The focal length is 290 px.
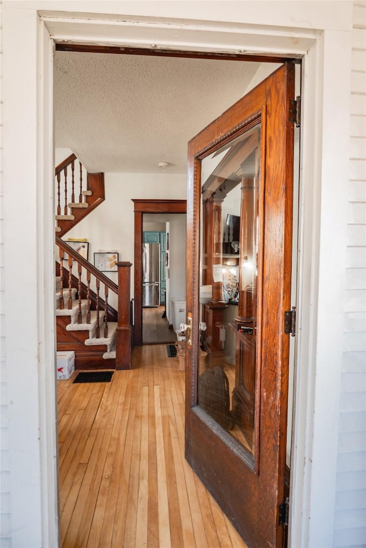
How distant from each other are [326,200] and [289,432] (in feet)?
4.25

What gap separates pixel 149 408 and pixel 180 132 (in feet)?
9.59

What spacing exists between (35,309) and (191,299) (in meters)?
1.05

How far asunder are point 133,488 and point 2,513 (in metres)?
0.95

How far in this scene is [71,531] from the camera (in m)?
1.52

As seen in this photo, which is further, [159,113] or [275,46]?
[159,113]

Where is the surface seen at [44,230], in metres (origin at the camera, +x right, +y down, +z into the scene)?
(-0.49, -0.15, 1.04)

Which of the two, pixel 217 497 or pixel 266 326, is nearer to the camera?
pixel 266 326

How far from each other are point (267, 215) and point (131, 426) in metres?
2.14

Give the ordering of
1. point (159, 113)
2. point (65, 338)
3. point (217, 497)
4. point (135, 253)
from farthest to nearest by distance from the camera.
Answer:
point (135, 253), point (65, 338), point (159, 113), point (217, 497)

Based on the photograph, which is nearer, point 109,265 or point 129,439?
point 129,439

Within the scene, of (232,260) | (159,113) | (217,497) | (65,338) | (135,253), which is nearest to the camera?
(217,497)

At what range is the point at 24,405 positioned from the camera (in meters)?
1.02

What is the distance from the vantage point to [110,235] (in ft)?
16.4

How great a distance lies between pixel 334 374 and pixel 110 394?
8.38 ft

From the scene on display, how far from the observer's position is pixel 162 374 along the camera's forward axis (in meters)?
3.67

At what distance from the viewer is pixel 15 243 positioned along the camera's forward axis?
996 millimetres

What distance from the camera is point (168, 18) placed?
99 centimetres

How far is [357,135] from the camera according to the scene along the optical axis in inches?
42.6

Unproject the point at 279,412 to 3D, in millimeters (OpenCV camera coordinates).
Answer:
(392, 563, 1200)

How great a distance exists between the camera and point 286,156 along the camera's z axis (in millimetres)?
1158

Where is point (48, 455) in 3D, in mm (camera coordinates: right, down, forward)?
(-489, 661, 1075)

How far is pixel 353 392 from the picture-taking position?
1132mm
